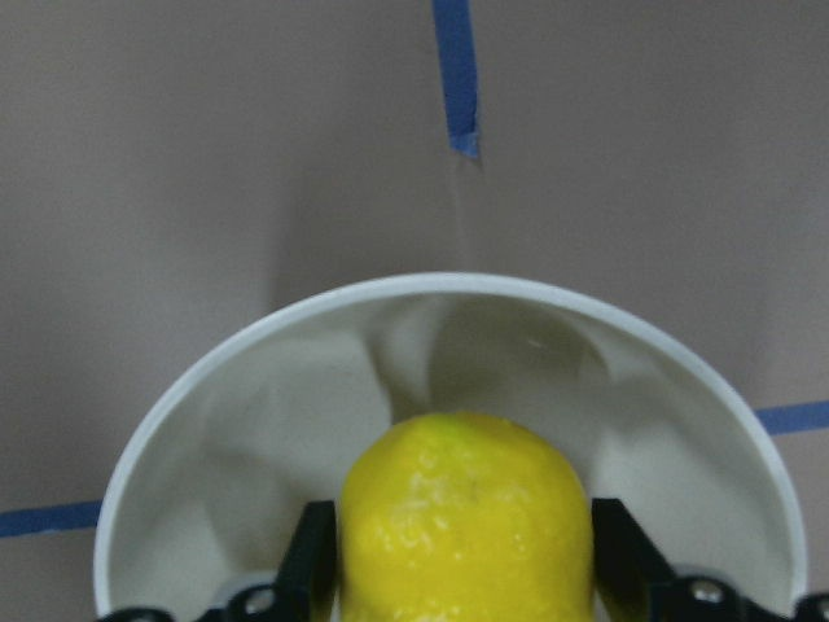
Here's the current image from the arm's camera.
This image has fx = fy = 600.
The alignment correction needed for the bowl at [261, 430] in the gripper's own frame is 6 centimetres left and 2 centimetres up.
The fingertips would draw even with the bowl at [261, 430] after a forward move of 2 centimetres.
